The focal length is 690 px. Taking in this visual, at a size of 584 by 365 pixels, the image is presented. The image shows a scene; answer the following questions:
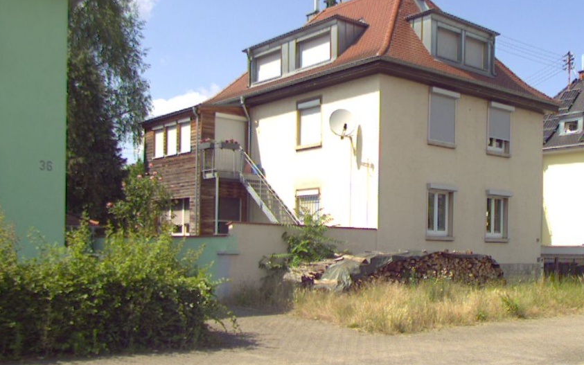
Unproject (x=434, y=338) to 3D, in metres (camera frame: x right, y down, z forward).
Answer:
(2.50, 2.62, 11.73)

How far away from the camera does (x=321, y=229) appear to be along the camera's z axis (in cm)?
1916

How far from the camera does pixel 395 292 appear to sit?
14.2 meters

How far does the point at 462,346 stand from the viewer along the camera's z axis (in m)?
11.0

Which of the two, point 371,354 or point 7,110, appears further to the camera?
point 7,110

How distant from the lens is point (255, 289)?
1664cm

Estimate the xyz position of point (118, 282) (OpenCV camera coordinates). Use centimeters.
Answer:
(-243, 136, 967)

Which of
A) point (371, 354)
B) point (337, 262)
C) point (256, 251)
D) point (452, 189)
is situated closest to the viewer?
point (371, 354)

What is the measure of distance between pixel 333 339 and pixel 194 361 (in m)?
3.09

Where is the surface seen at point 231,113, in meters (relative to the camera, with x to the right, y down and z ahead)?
(-2.26, -2.42, 26.15)

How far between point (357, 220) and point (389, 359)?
12.2 metres

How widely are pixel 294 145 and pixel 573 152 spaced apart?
63.1 ft

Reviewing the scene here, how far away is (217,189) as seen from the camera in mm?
25525

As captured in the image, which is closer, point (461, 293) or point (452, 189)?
point (461, 293)

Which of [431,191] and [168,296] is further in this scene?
[431,191]

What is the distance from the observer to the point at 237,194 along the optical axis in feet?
86.1

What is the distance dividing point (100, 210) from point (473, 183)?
48.6 feet

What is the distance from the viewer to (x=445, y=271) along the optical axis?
1537 centimetres

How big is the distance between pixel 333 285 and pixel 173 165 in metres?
13.5

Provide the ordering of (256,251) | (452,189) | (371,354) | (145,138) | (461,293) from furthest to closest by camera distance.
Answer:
(145,138)
(452,189)
(256,251)
(461,293)
(371,354)

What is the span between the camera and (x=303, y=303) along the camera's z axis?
49.7 ft

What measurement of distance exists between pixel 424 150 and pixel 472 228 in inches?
138

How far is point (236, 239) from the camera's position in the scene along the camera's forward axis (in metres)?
17.7
